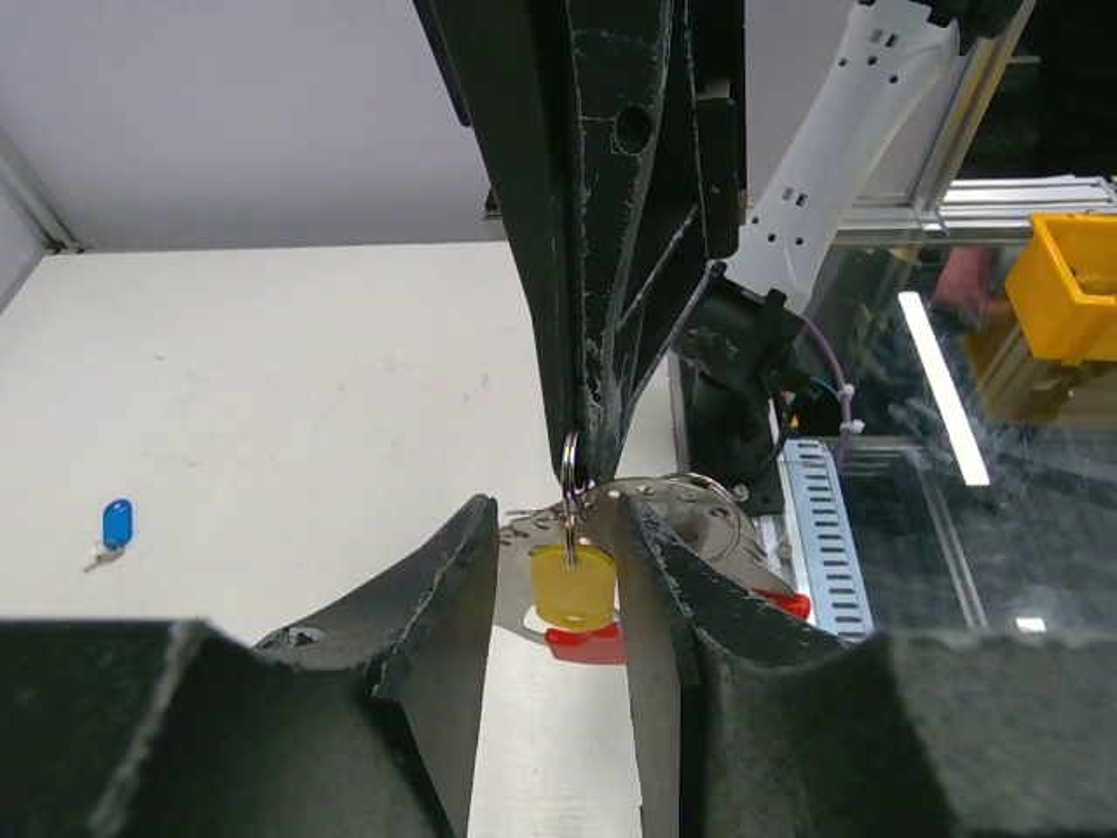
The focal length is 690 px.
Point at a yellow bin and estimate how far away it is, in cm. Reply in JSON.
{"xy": [1060, 287], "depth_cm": 56.6}
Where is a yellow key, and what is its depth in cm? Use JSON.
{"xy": [571, 594], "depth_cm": 17.4}
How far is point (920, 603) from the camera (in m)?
0.482
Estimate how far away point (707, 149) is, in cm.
17.2
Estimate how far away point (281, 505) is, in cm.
55.8
